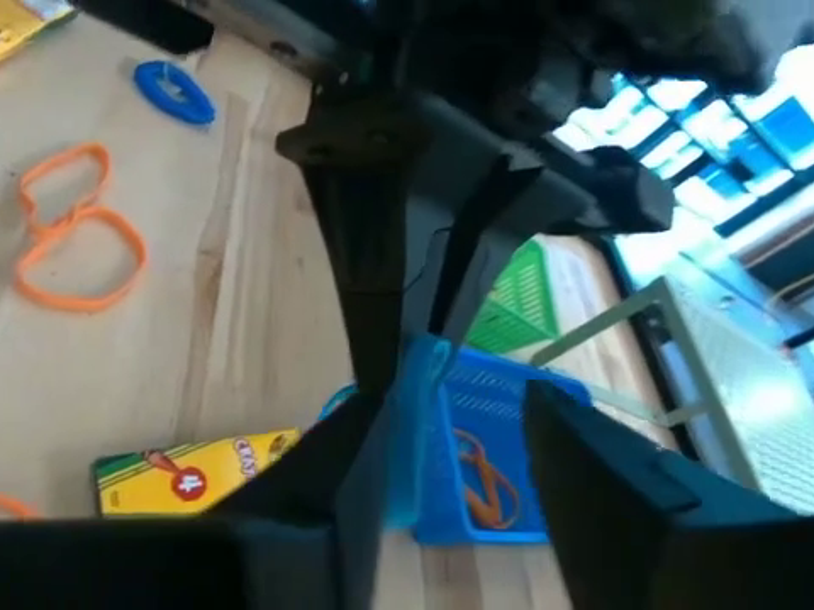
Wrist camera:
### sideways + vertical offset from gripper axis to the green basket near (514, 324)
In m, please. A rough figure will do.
0.07 m right; 0.11 m down

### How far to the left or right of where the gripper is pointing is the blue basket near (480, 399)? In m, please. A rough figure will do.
0.03 m right

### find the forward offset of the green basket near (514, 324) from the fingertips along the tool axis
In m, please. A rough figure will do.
about 0.29 m

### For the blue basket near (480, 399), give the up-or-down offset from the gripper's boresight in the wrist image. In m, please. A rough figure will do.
0.14 m down

